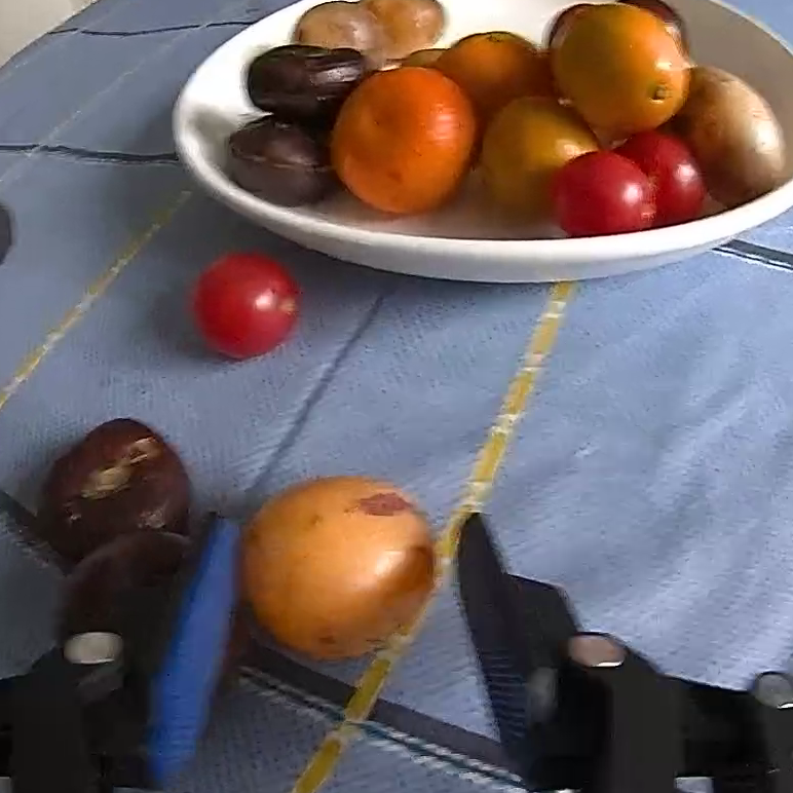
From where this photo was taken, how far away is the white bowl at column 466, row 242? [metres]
0.14 m from the camera.
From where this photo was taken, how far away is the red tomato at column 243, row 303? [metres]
0.17 m from the camera.
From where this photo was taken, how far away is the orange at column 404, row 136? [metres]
0.17 m from the camera.
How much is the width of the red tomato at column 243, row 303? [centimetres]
The red tomato at column 243, row 303: about 3 cm.
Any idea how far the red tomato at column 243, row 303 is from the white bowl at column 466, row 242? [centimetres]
About 6 cm.
